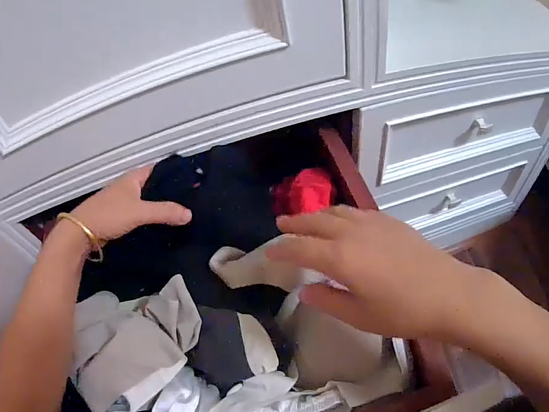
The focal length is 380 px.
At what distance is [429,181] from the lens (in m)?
0.624

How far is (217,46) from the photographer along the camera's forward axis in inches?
12.95

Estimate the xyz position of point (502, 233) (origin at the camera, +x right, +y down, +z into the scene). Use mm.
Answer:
(623, 59, 882)

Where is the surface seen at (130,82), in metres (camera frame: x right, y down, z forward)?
(-0.130, -0.118, 0.318)

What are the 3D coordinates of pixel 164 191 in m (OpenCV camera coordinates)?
(-0.113, -0.016, 0.375)

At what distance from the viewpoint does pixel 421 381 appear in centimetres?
32.1

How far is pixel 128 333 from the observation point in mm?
340

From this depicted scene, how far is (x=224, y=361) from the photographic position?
1.139 feet

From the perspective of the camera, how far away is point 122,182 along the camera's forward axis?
36.8 cm

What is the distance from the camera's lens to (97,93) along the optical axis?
31.5 cm

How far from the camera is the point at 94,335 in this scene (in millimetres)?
333

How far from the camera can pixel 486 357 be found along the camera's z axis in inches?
7.37

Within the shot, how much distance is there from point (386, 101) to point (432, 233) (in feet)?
1.575
